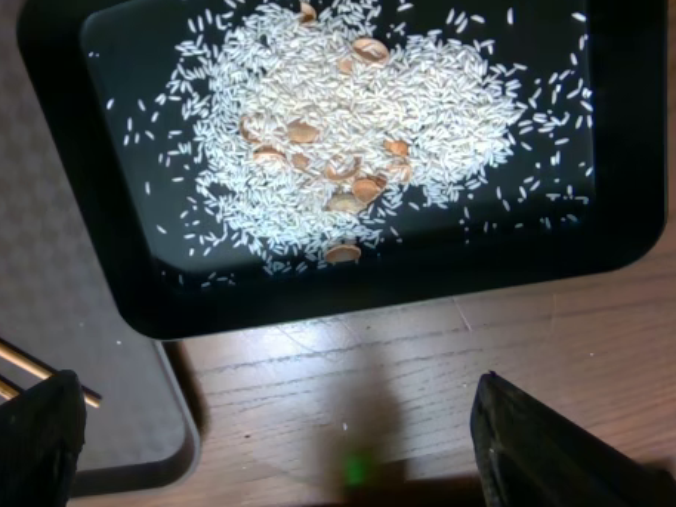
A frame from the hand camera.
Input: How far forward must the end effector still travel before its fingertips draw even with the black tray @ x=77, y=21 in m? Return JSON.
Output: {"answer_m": 0.20}
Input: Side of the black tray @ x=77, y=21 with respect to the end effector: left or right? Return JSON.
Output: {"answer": "left"}
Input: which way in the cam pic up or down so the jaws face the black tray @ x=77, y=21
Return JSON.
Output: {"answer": "up"}
